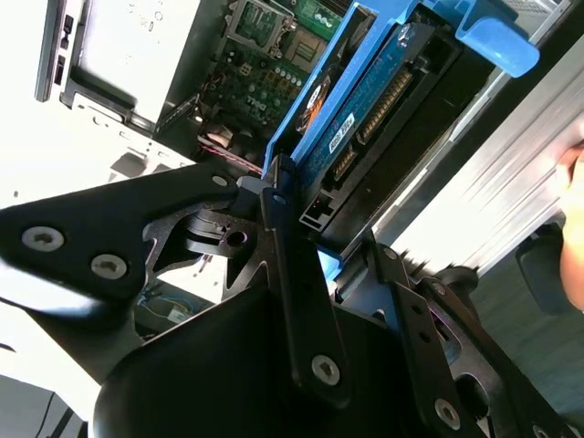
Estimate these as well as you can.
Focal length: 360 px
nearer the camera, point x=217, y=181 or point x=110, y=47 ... Point x=217, y=181
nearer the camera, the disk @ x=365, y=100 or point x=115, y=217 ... Point x=115, y=217
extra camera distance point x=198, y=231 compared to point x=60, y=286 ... 4.5 cm
